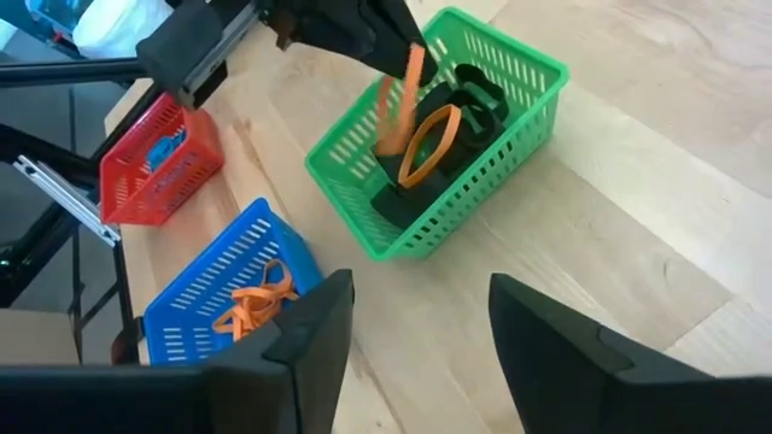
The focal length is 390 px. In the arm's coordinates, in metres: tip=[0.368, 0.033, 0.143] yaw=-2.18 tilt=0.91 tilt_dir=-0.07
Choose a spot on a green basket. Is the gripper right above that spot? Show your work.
Green basket: at (363, 217)
Going straight down, the gripper lands at: (547, 334)
Error right in the image ~ -0.098 m
Error up in the image ~ 0.078 m
Image right, in the arm's axes = (cos(yaw), sin(yaw)) = (cos(-2.18), sin(-2.18)) = (-0.572, -0.820)
Image up, in the arm's axes = (-sin(yaw), cos(yaw)) = (0.820, -0.572)
Move = error right * image right + error up * image up = -0.098 * (-0.572, -0.820) + 0.078 * (0.820, -0.572) = (0.120, 0.036) m
New position = tip + move = (0.368, 0.033) + (0.120, 0.036) = (0.488, 0.069) m
Length of the move = sqrt(0.120**2 + 0.036**2) = 0.125 m
Lined up (within 0.02 m)? 0.125 >= 0.02, so no
